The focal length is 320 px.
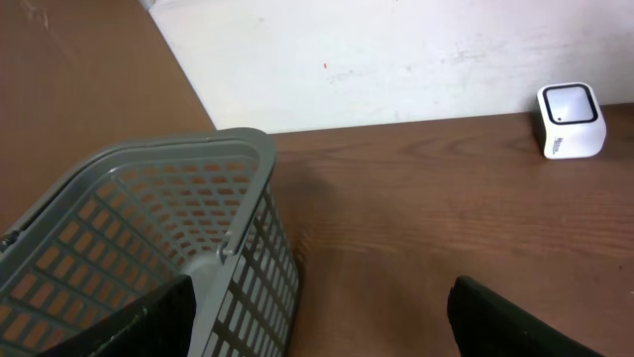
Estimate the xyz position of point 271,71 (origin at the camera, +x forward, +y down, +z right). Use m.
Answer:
(0.741, -0.247, -0.109)

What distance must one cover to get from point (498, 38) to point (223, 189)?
569mm

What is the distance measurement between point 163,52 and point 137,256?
18.32 inches

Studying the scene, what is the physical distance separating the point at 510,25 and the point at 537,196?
0.31 m

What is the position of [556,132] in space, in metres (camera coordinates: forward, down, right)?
(0.554, -0.081, 0.412)

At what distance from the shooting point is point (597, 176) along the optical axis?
543 mm

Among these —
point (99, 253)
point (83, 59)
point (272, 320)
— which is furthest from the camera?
point (83, 59)

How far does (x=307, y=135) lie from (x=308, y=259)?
0.36 m

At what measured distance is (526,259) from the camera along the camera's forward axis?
18.77 inches

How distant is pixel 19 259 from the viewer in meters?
0.35

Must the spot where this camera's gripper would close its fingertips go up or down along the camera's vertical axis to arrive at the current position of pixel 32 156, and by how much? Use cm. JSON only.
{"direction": "up", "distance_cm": 6.7}

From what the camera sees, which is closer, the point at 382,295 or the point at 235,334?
the point at 235,334

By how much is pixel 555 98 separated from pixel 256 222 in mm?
583

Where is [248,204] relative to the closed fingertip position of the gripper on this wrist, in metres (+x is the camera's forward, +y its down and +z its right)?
(0.205, -0.010, -0.065)

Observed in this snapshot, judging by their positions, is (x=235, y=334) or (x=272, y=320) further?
(x=272, y=320)

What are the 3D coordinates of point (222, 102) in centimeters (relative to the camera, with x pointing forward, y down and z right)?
(83.2, -19.8, -25.1)

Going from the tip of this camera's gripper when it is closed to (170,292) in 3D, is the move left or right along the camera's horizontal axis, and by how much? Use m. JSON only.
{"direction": "left", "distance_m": 0.037}

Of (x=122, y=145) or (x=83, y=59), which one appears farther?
(x=83, y=59)

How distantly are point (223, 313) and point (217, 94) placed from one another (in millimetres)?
662

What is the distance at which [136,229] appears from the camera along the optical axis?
0.49m

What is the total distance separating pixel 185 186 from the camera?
18.14 inches

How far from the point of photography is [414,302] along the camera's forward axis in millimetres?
474

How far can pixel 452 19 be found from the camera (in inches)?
23.30

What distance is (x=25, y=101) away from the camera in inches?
18.07

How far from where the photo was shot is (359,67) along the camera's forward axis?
2.283 feet

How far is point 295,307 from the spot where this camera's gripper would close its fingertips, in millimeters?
432

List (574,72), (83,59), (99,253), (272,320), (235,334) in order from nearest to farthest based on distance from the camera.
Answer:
(235,334) → (272,320) → (99,253) → (83,59) → (574,72)
